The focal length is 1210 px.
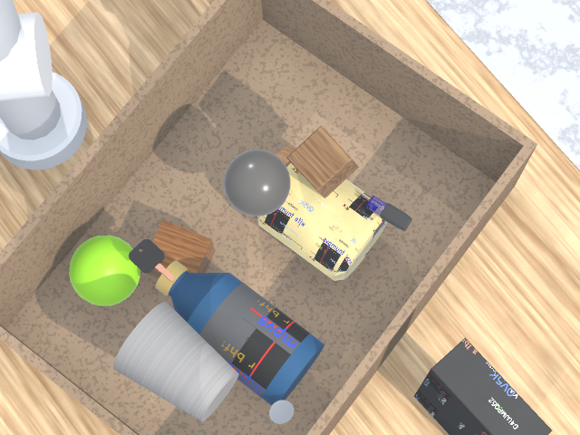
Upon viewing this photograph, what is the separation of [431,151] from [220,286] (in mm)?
256

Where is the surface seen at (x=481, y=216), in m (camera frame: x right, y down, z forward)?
(0.159, -0.001, 1.002)

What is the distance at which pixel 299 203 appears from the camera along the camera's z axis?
3.440ft

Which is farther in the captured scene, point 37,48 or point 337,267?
point 337,267

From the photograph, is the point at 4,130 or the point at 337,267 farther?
the point at 4,130

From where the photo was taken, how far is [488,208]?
3.293 feet

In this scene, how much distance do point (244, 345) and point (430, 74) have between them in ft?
0.918

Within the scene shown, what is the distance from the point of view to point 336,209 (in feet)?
3.428

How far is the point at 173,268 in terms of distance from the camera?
3.421 ft

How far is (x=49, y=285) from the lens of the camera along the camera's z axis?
1113 millimetres

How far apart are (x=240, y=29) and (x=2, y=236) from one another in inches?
11.65

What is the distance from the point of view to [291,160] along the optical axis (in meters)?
1.018

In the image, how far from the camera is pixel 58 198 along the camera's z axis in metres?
1.013

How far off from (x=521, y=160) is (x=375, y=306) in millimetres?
194

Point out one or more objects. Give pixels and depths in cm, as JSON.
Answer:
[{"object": "jar", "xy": [324, 224], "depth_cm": 104.3}, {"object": "plug", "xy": [390, 213], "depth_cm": 103.7}]

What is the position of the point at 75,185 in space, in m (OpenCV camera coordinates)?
(-0.182, -0.027, 1.028)

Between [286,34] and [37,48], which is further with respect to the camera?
[286,34]

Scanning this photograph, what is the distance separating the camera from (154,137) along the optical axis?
1124mm
